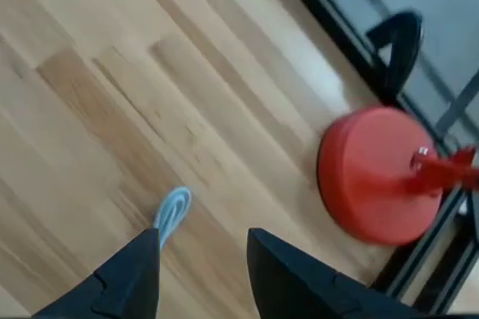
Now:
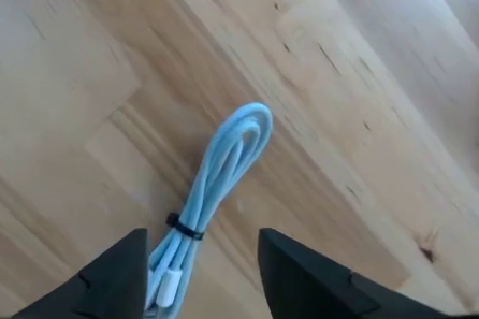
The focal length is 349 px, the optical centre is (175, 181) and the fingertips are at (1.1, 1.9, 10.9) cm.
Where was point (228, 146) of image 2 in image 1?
[170, 209]
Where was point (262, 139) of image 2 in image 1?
[186, 204]
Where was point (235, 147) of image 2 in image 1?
[172, 209]
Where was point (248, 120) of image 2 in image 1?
[178, 195]
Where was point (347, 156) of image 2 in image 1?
[233, 214]
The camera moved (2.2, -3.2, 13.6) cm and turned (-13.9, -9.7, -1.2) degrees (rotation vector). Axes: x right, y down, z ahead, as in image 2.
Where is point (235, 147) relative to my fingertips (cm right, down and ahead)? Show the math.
Same point in image 1: (172, 209)
Lens distortion: small
Without the rotation = (172, 209) rotated by (13.9, 9.7, 1.2) degrees = (232, 124)
Disparity in y = 124 − 147 = -23 px
Pixels from centre = 124 − 181 = -57 px
Depth = (focal length × move down − pixels from centre × move ahead) ÷ disparity = (349 × (-3.2) − (-57) × 13.6) ÷ (-23) = (-1116.8 − (-775.2)) ÷ (-23) = -341.6 ÷ (-23) = 14.9 cm
Right of the camera = (x − centre x) × depth ÷ focal length = (235 − 175) × 14.9 ÷ 349 = 2.6 cm
Down from the camera = (y − centre y) × depth ÷ focal length = (147 − 181) × 14.9 ÷ 349 = -1.5 cm
Offset = (right, down, depth) − fingertips = (2.6, -1.5, 14.9) − (1.1, 1.9, 10.9) = (1.5, -3.4, 4.0) cm
Between the fingers? no
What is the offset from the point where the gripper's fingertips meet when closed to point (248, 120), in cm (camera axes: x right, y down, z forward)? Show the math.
Same point in image 1: (178, 195)
Lens distortion: small, but the parallax is too slight for a reliable depth
Depth ≈ 14.0 cm
Right of the camera = (x − centre x) × depth ÷ focal length = (248 − 175) × 14.0 ÷ 349 = 2.9 cm
Down from the camera = (y − centre y) × depth ÷ focal length = (120 − 181) × 14.0 ÷ 349 = -2.4 cm
Offset = (right, down, depth) − fingertips = (2.9, -2.4, 14.0) − (1.1, 1.9, 10.9) = (1.8, -4.3, 3.1) cm
Between the fingers? no
